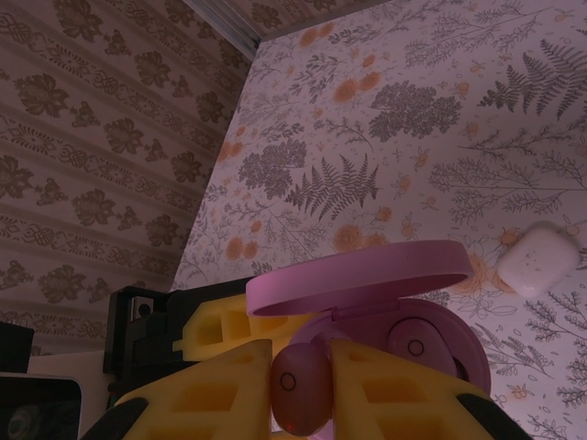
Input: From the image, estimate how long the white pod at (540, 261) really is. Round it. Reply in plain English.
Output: About 6 cm, I think.
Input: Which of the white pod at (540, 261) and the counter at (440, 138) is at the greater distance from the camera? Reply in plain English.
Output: The counter is farther.
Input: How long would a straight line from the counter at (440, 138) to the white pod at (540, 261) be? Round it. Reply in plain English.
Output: Estimated: 18 cm.
